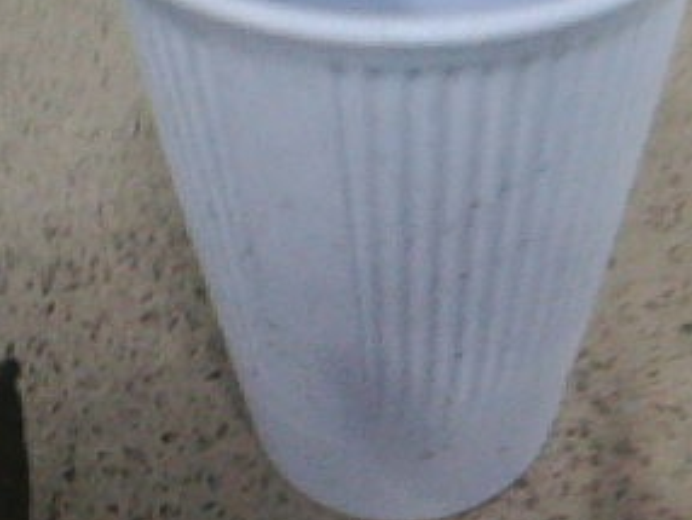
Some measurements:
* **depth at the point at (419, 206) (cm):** 14.0
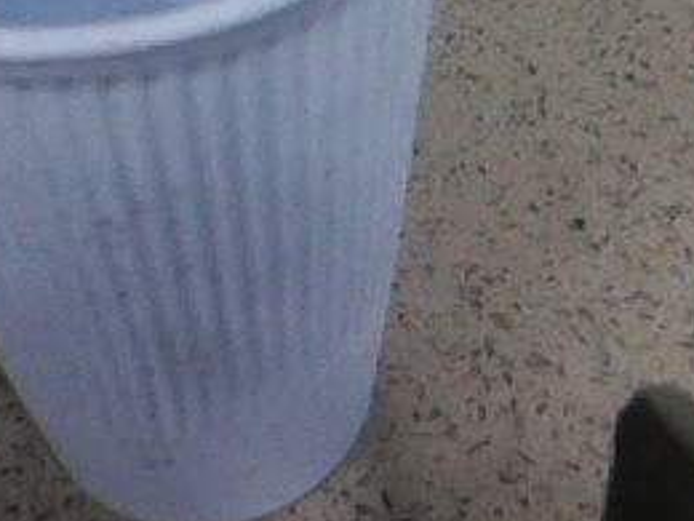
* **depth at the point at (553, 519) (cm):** 20.8
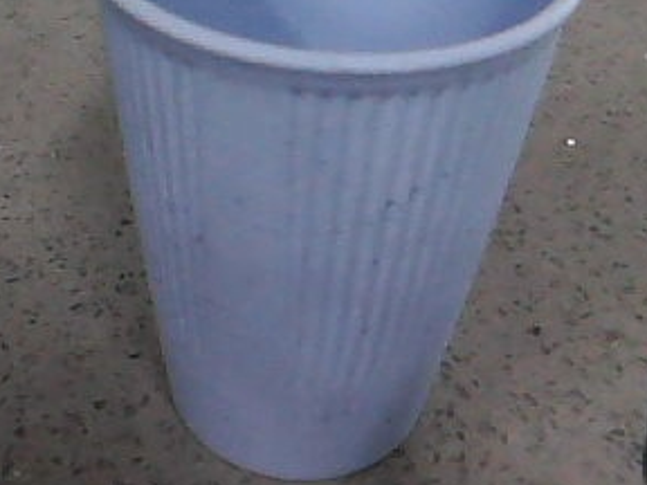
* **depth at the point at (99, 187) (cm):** 29.2
